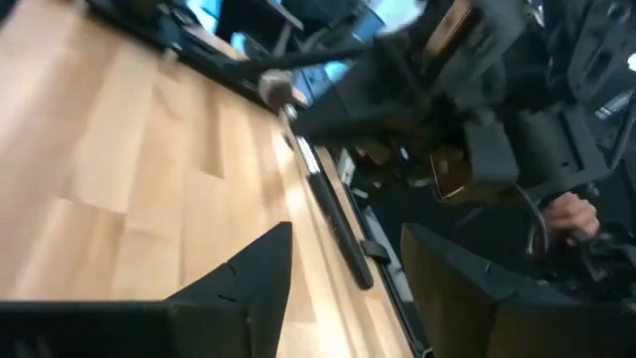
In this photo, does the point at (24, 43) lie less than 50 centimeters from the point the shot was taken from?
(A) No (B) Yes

(B) Yes

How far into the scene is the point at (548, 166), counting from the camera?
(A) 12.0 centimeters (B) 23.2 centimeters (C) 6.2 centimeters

(B) 23.2 centimeters

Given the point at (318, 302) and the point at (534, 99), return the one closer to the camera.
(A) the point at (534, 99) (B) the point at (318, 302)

(A) the point at (534, 99)

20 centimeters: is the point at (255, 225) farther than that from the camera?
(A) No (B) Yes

(B) Yes

